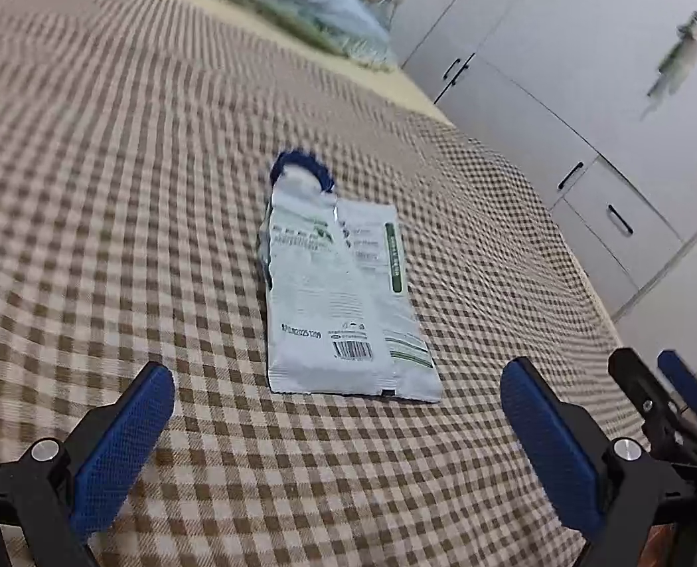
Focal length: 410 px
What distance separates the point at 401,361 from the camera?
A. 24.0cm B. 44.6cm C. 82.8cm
A
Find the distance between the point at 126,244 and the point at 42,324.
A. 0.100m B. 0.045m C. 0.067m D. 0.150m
C
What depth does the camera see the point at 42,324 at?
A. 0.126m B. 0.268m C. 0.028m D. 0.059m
A
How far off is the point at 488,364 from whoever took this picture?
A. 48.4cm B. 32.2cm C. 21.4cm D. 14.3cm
B
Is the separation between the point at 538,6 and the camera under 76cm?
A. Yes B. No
B
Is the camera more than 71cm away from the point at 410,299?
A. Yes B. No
B
